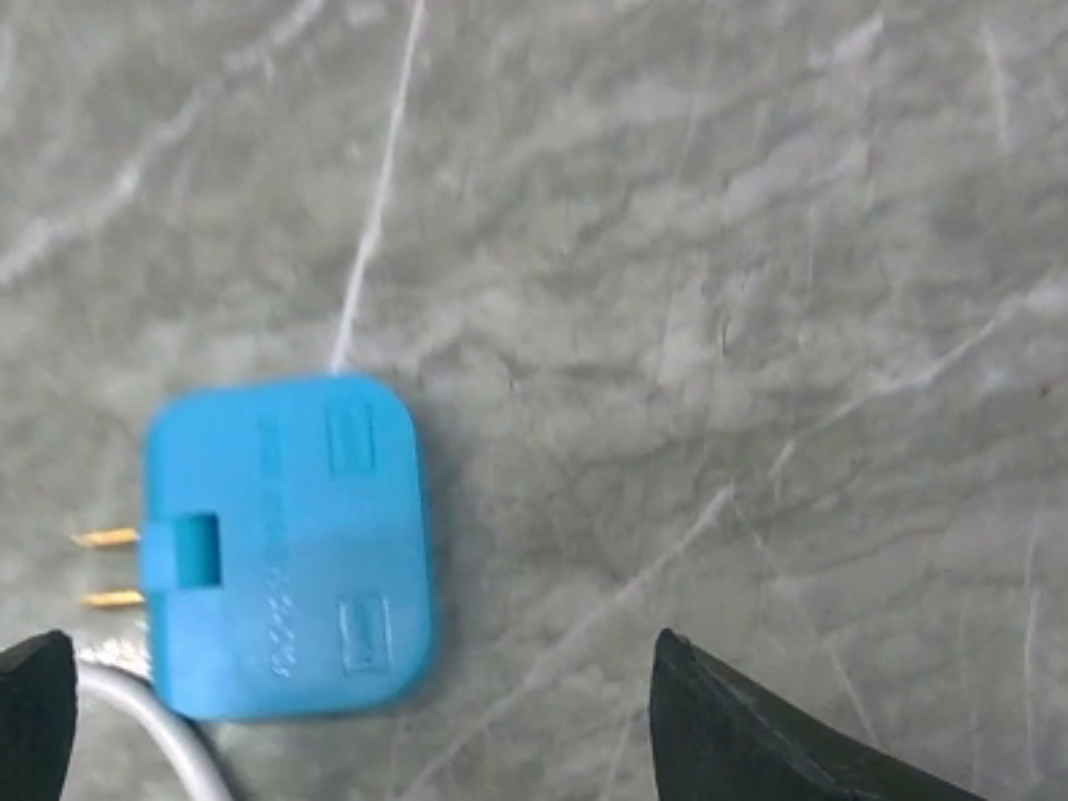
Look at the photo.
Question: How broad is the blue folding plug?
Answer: 5.6 cm

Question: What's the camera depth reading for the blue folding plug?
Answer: 20.0 cm

